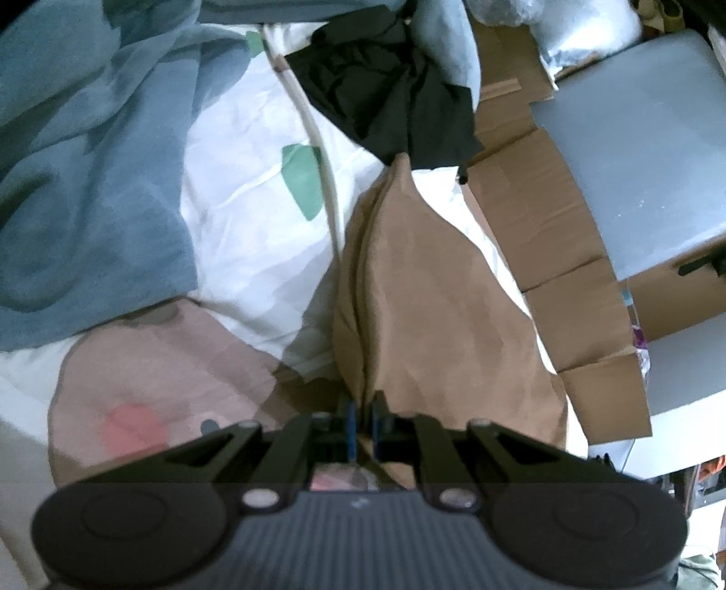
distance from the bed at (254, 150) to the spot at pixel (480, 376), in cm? 31.8 cm
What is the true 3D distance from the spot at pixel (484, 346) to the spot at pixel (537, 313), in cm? 36.2 cm
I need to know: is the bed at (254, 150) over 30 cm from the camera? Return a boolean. false
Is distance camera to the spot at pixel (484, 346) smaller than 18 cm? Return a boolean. false
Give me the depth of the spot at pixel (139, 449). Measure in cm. 13.6 cm
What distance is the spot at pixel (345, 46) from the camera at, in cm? 31.5 cm
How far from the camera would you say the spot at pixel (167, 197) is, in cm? 17.2 cm
